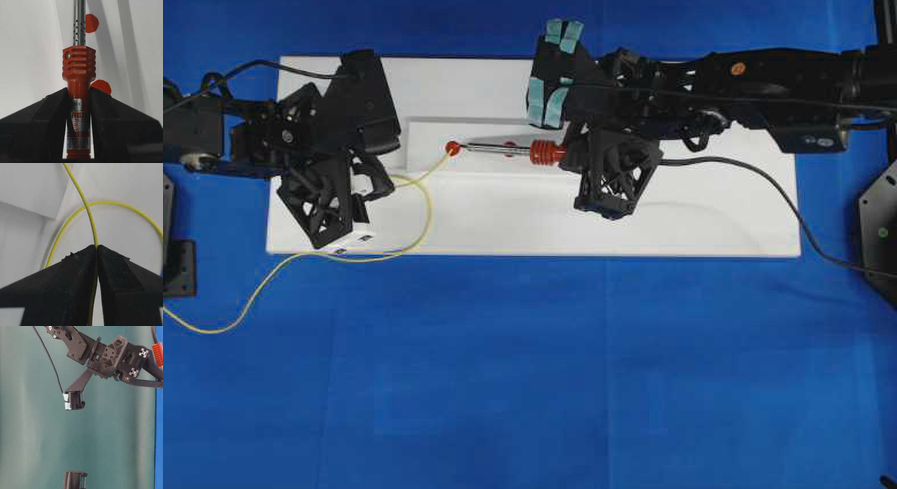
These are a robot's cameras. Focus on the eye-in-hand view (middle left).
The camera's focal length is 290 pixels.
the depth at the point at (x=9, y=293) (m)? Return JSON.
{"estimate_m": 0.077}
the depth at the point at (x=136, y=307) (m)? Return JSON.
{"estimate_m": 0.071}
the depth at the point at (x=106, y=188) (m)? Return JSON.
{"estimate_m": 0.211}
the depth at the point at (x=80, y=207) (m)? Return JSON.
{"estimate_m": 0.210}
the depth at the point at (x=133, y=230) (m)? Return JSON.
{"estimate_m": 0.215}
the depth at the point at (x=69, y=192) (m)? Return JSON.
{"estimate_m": 0.206}
